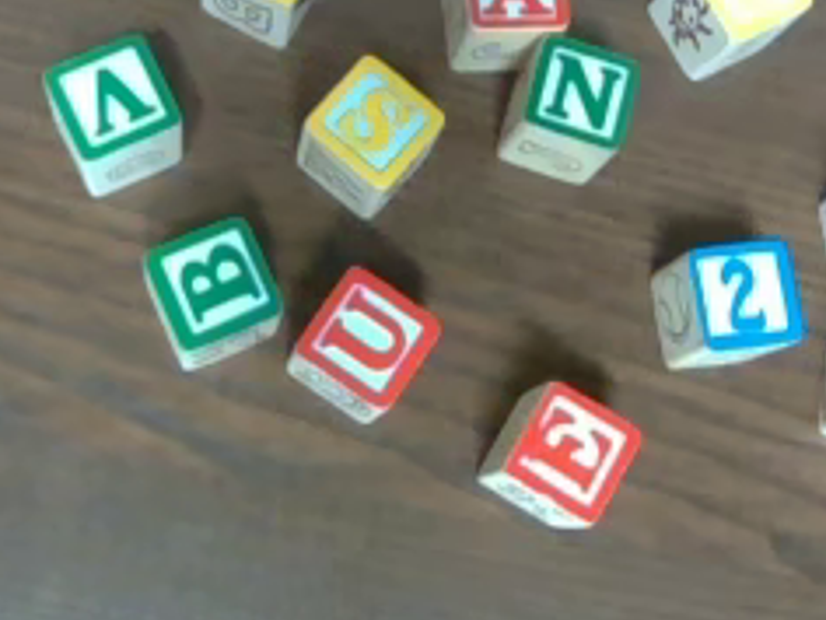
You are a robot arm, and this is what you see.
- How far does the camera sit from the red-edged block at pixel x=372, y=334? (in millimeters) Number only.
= 307
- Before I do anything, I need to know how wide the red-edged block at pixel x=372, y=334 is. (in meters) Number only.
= 0.030
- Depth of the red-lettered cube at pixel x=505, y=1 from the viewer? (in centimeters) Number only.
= 32.9
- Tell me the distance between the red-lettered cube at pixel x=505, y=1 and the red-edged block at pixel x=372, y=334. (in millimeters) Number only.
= 107
